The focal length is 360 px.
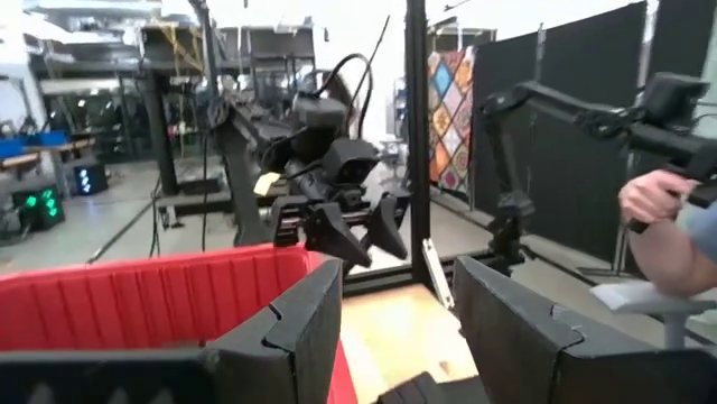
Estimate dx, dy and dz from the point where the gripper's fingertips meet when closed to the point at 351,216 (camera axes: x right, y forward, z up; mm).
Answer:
(-22, 324, 7)

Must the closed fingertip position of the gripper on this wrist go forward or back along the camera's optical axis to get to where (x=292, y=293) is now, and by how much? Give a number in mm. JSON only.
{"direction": "back", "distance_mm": 30}

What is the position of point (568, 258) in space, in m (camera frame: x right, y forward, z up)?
(1.559, 2.712, -0.399)

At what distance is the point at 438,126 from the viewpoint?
4.02 metres

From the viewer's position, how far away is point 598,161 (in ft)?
7.96

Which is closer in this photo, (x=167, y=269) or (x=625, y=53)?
(x=167, y=269)

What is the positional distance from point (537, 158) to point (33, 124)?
5748 millimetres

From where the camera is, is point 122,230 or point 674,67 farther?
point 122,230

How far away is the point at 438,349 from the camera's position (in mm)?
605

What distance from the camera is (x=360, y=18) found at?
513.9 cm

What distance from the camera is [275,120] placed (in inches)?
22.09

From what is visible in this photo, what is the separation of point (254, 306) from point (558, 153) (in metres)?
2.79

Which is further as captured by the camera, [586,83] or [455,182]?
[455,182]

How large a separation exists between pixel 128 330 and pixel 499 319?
55.8cm

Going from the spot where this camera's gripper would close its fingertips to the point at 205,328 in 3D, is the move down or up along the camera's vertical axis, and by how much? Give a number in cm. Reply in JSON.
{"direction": "down", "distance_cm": 15.7}

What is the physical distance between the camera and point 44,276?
452 mm

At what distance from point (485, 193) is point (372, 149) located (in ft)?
10.62

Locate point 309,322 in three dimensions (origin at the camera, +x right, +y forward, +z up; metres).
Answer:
(-0.010, 0.067, -0.022)

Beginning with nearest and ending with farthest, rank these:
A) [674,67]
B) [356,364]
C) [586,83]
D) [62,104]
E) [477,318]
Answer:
[477,318] < [356,364] < [674,67] < [586,83] < [62,104]

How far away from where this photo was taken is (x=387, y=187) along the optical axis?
0.47 m

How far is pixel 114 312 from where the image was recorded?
1.575 ft

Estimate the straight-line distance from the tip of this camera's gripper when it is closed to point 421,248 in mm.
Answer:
707

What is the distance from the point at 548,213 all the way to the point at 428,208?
250.1cm

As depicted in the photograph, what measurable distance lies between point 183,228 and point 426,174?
2.811 feet

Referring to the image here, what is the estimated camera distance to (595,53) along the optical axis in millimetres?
2289

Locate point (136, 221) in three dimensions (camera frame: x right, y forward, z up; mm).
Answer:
(-2406, 3846, -171)

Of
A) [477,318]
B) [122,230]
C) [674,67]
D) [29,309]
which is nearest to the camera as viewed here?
[477,318]
